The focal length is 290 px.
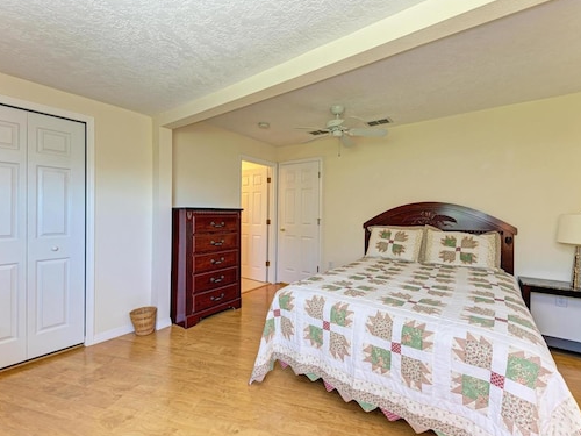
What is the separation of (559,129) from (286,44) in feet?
9.16

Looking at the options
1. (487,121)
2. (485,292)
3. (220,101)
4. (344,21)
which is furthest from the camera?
(487,121)

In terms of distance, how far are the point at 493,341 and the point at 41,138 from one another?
3.46 meters

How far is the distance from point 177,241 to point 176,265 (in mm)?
275

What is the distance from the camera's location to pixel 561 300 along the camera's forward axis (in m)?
2.79

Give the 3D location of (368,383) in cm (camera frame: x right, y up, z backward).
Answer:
(46, -97, -174)

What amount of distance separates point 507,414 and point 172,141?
3.53 m

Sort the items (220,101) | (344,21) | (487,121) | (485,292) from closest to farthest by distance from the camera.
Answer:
1. (344,21)
2. (485,292)
3. (220,101)
4. (487,121)

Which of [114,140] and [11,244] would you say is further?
[114,140]

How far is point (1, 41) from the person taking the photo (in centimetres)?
175

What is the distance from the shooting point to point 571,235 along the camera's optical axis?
2459 millimetres

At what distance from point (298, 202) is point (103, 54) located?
3.22 metres

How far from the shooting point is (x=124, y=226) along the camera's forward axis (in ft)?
9.77

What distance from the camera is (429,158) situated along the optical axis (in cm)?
349

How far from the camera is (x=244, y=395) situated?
198 centimetres

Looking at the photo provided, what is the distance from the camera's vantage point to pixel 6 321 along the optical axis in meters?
2.29

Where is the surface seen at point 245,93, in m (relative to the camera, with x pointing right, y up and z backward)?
(-0.35, 0.98, -2.25)

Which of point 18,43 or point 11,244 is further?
point 11,244

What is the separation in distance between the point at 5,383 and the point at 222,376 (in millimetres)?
1545

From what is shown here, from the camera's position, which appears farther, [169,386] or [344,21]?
[169,386]

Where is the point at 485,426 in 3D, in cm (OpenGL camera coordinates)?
(92, -98, -140)

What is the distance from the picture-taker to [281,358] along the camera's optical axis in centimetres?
215

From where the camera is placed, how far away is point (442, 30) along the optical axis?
144 cm
